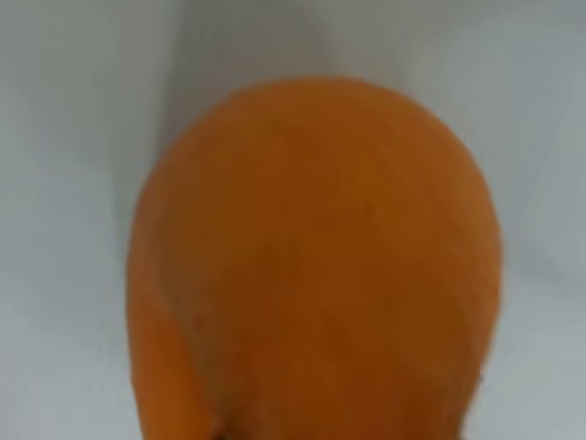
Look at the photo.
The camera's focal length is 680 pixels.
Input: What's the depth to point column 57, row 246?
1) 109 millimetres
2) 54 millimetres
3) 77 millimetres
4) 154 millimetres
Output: 4
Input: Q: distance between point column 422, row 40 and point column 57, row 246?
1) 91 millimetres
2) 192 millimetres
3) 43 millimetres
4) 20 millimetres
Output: 1
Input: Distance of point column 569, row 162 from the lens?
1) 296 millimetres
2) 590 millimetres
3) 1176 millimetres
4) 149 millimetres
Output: 4
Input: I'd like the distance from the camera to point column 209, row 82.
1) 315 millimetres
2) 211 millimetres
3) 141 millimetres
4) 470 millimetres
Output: 3
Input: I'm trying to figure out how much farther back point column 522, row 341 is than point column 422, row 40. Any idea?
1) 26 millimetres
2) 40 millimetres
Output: 1
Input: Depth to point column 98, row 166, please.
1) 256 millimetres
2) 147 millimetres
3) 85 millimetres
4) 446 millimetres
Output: 2
